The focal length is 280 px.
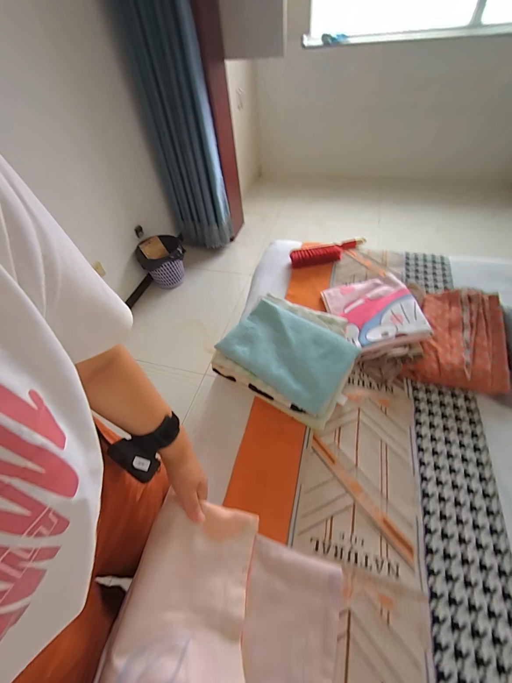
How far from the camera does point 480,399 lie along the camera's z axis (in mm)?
645

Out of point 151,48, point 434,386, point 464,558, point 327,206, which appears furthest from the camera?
point 327,206

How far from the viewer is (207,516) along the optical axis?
18.04 inches

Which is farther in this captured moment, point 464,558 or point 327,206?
point 327,206

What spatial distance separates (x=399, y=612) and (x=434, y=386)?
1.441 feet

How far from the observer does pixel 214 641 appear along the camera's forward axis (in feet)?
1.316

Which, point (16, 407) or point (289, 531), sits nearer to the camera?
point (16, 407)

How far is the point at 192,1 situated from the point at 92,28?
394 mm

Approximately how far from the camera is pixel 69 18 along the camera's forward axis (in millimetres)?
1032

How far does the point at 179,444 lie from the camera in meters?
0.426

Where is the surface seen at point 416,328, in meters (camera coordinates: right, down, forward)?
(0.391, -0.031, 0.685)

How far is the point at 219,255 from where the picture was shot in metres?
1.855

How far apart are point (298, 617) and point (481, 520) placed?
359 mm

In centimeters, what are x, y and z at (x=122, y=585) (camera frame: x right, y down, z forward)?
(-28.1, 51.4, 59.5)

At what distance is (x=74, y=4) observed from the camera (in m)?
1.006

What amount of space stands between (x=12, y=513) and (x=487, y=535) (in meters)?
0.673

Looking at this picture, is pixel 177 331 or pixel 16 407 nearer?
pixel 16 407

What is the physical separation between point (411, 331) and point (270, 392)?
38.2 cm

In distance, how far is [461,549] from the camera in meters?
0.479

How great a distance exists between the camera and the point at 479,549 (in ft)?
1.568

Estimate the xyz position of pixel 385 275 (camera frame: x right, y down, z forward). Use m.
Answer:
(0.412, -0.207, 0.893)

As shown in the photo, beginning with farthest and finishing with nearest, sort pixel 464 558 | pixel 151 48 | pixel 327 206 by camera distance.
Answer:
pixel 327 206 → pixel 151 48 → pixel 464 558

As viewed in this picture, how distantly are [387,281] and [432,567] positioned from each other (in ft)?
2.292
